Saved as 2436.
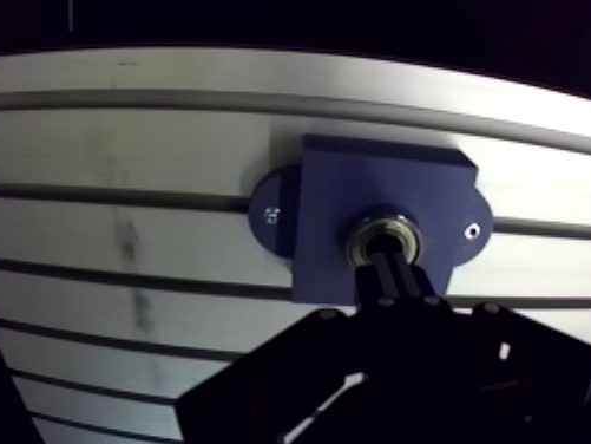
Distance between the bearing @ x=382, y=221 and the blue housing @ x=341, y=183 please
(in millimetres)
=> 23
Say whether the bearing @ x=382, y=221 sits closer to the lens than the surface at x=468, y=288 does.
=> yes
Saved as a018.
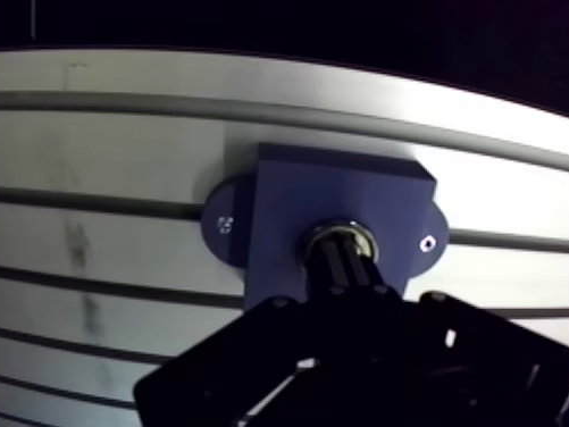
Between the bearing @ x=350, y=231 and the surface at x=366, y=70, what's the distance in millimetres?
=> 69
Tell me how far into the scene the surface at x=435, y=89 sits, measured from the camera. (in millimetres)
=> 182
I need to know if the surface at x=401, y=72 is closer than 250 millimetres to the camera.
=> yes
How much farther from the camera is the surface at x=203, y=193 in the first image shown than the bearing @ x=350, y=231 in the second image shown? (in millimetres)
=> 37
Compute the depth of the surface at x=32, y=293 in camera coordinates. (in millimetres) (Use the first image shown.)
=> 246
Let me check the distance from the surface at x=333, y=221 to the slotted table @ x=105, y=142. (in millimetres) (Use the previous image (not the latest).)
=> 115
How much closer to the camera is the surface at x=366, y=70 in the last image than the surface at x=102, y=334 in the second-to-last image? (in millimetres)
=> 78
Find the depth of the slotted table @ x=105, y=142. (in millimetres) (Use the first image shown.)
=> 204
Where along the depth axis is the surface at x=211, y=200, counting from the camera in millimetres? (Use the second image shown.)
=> 191
